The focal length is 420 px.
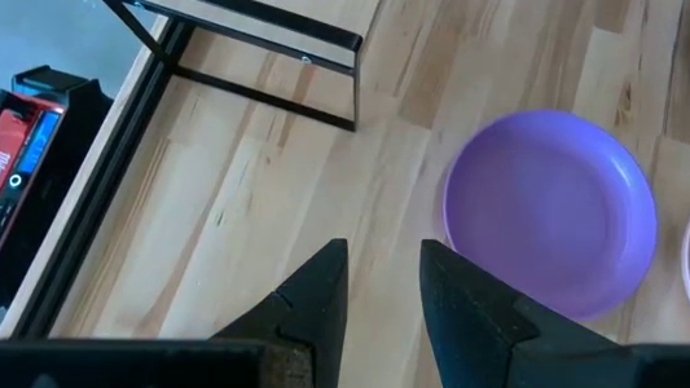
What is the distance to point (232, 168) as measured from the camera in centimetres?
41.9

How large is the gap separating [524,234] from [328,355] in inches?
14.71

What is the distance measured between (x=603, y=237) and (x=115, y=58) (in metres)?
1.48

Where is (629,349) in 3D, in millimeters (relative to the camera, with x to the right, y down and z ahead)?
(27, 15, 39)

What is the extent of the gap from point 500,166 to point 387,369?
0.22 metres

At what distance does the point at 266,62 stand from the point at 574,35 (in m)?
0.34

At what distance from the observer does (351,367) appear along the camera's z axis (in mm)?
380

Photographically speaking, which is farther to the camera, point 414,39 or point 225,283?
point 414,39

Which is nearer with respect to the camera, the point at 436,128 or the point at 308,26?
the point at 308,26

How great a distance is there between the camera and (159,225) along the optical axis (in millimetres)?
407

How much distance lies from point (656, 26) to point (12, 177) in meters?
1.14

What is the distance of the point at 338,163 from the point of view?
16.50 inches

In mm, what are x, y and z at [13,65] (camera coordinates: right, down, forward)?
(-1096, -426, 1377)

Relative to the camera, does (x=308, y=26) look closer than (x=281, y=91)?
Yes

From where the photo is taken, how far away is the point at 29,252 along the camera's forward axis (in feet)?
3.01

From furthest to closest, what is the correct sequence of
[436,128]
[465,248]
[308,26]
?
[436,128]
[465,248]
[308,26]

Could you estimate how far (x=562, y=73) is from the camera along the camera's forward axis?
43.8 cm

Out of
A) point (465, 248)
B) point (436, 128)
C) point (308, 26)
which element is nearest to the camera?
point (308, 26)

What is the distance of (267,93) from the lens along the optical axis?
43.5 cm

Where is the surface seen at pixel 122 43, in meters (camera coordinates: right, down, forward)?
(-0.741, -0.502, 1.385)

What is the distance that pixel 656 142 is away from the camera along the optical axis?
16.58 inches

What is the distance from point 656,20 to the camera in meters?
0.45

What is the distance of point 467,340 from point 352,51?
0.690 ft
